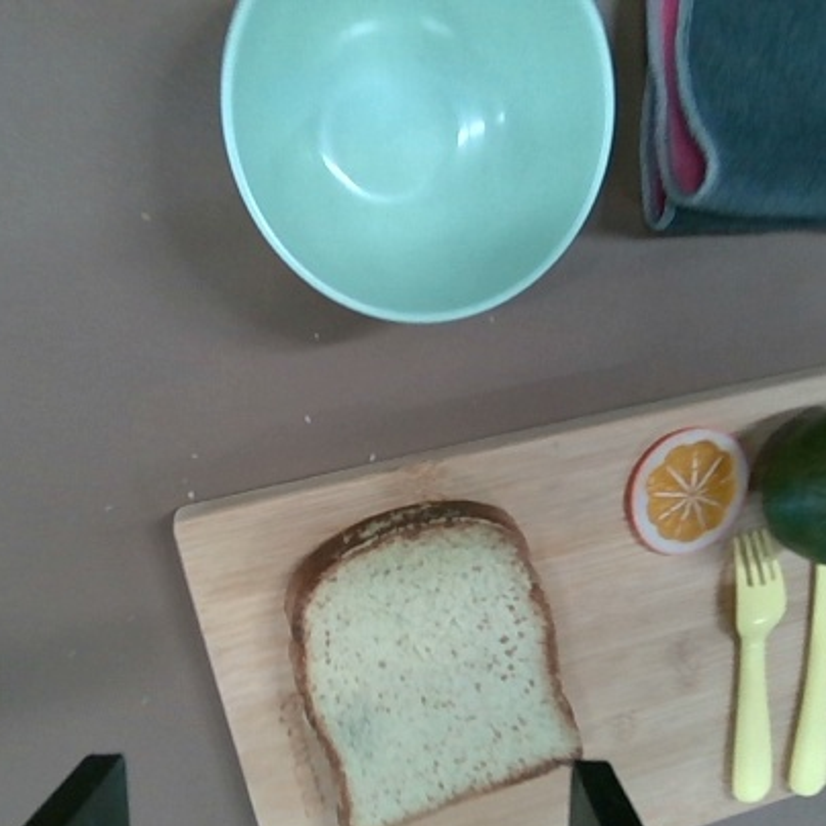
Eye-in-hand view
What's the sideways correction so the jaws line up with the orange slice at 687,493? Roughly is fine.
To be in line with the orange slice at 687,493, the fingertips should slide 0.13 metres to the right.
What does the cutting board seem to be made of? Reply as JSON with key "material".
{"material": "wood"}
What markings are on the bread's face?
Small brown specks
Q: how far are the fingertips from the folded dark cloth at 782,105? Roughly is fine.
Straight-line range from the fingertips to the folded dark cloth at 782,105: 0.29 metres.
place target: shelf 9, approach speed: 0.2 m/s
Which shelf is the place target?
The place target is shelf 9.
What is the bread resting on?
The bread is on a wooden cutting board.
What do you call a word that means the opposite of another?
An antonym
